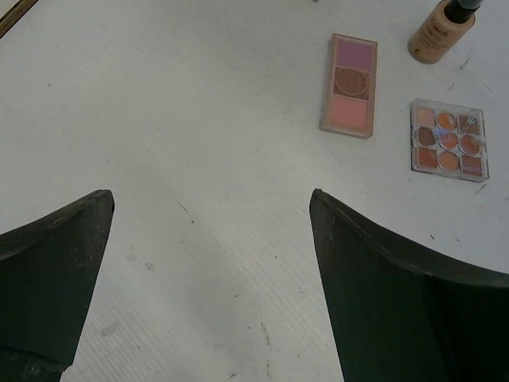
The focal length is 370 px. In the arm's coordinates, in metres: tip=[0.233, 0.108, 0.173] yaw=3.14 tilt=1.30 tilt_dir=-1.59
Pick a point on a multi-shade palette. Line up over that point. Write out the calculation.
Multi-shade palette: pixel (447, 131)
Spot straight below the gripper: (203, 258)
Error right in the image ~ 0.222 m
Error up in the image ~ 0.116 m
Image right, in the arm's axes = (cos(yaw), sin(yaw)) = (cos(3.14), sin(3.14)) = (-1.000, 0.002)
Image up, in the arm's axes = (-sin(yaw), cos(yaw)) = (-0.002, -1.000)
Move = error right * image right + error up * image up = 0.222 * (-1.000, 0.002) + 0.116 * (-0.002, -1.000) = (-0.222, -0.116) m
Target = tip + move = (0.233, 0.108) + (-0.222, -0.116) = (0.011, -0.008) m
Length of the move = sqrt((-0.222)**2 + (-0.116)**2) = 0.250 m
Lined up before the move (within 0.02 m)? 0.250 >= 0.02, so no
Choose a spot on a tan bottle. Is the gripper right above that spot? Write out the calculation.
Tan bottle: pixel (451, 19)
Spot straight below the gripper: (203, 258)
Error right in the image ~ 0.213 m
Error up in the image ~ 0.201 m
Image right, in the arm's axes = (cos(yaw), sin(yaw)) = (cos(3.14), sin(3.14)) = (-1.000, 0.002)
Image up, in the arm's axes = (-sin(yaw), cos(yaw)) = (-0.002, -1.000)
Move = error right * image right + error up * image up = 0.213 * (-1.000, 0.002) + 0.201 * (-0.002, -1.000) = (-0.213, -0.201) m
Target = tip + move = (0.233, 0.108) + (-0.213, -0.201) = (0.020, -0.093) m
Length of the move = sqrt((-0.213)**2 + (-0.201)**2) = 0.293 m
Lined up (within 0.02 m)? 0.293 >= 0.02, so no
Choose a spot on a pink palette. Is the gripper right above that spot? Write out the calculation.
Pink palette: pixel (347, 114)
Spot straight below the gripper: (203, 258)
Error right in the image ~ 0.127 m
Error up in the image ~ 0.129 m
Image right, in the arm's axes = (cos(yaw), sin(yaw)) = (cos(3.14), sin(3.14)) = (-1.000, 0.002)
Image up, in the arm's axes = (-sin(yaw), cos(yaw)) = (-0.002, -1.000)
Move = error right * image right + error up * image up = 0.127 * (-1.000, 0.002) + 0.129 * (-0.002, -1.000) = (-0.127, -0.129) m
Target = tip + move = (0.233, 0.108) + (-0.127, -0.129) = (0.106, -0.021) m
Length of the move = sqrt((-0.127)**2 + (-0.129)**2) = 0.181 m
Lined up (within 0.02 m)? 0.181 >= 0.02, so no
